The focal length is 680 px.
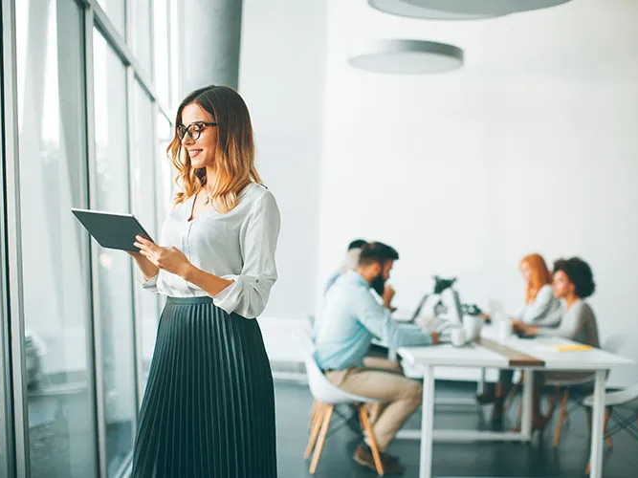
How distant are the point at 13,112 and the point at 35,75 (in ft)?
1.42

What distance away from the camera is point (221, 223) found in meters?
2.06

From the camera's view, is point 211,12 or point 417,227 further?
point 417,227

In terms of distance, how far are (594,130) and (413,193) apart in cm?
196

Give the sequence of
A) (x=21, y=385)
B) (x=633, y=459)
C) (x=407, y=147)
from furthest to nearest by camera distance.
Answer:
(x=407, y=147) → (x=633, y=459) → (x=21, y=385)

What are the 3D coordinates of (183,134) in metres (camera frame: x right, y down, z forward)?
(-0.42, -0.32, 2.11)

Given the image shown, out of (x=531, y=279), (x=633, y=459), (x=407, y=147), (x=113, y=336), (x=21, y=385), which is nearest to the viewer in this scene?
(x=21, y=385)

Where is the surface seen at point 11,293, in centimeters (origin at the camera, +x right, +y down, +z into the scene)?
(-87, 15, 193)

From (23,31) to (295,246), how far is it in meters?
5.31

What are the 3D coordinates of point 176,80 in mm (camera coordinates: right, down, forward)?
(-1289, -1433, 6195)

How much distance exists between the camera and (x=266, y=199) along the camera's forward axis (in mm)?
2053

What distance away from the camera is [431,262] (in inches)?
283

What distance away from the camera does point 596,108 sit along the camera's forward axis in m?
7.01

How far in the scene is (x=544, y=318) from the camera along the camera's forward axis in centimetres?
547

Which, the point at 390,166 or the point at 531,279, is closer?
the point at 531,279

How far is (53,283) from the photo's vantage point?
8.06 feet

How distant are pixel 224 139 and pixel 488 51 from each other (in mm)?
5658

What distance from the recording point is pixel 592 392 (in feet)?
15.6

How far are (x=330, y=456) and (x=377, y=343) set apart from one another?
1333 millimetres

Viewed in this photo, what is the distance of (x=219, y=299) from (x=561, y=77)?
20.0 ft

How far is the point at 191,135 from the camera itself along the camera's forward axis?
6.84 feet

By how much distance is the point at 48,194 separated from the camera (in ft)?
7.92

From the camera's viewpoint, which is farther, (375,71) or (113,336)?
(375,71)
